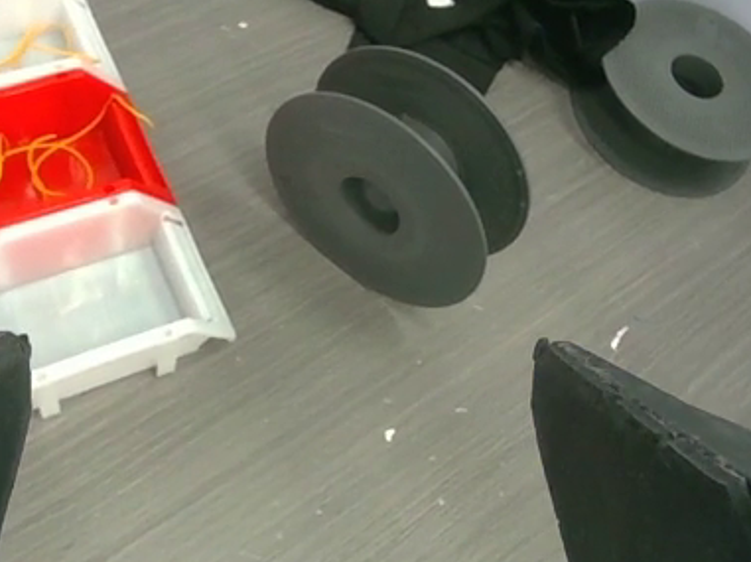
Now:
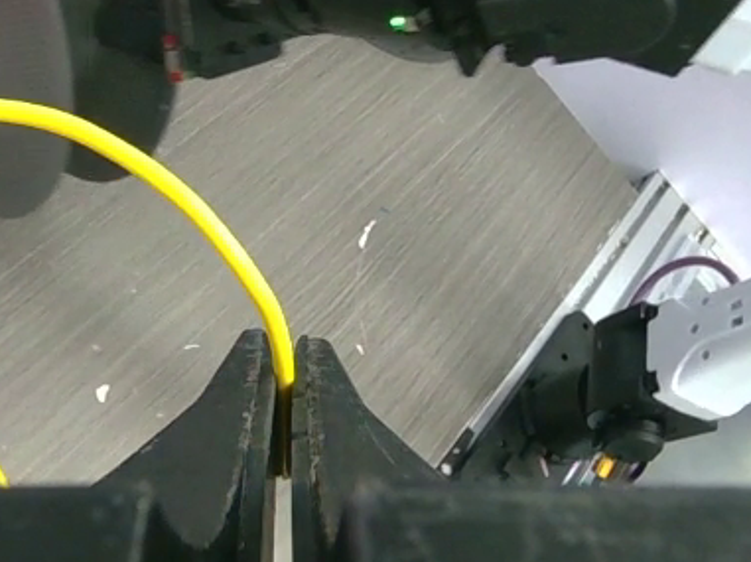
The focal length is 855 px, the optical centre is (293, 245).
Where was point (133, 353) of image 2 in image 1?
[415, 408]
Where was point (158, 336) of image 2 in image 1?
[435, 398]
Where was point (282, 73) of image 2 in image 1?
[551, 203]
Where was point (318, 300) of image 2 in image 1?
hidden
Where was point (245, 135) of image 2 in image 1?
[516, 250]
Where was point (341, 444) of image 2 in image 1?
on the gripper
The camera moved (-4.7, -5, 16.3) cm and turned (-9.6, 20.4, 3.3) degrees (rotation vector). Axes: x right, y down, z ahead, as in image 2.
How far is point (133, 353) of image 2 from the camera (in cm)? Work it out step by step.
In image 1: (415, 408)
Lens distortion: small
With the camera's turn undone = (415, 408) rotated by (9.6, -20.4, -3.3) degrees = (112, 264)
Parallax in y = 264 − 353 = -89 px
Pixels from centre = 264 − 245 = 19 px
Depth = (focal length × move down − pixels from centre × move ahead) / parallax = (855 × (-5) − 19 × 16.3) / (-89) = (-4275 − 309.7) / (-89) = -4584.7 / (-89) = 51.5 cm
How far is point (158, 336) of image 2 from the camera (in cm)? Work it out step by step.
In image 1: (435, 398)
Lens distortion: small
With the camera's turn undone = (435, 398) rotated by (9.6, -20.4, -3.3) degrees = (131, 253)
Parallax in y = 253 − 336 = -83 px
Pixels from centre = 253 − 245 = 8 px
Depth = (focal length × move down − pixels from centre × move ahead) / parallax = (855 × (-5) − 8 × 16.3) / (-83) = (-4275 − 130.4) / (-83) = -4405.4 / (-83) = 53.1 cm
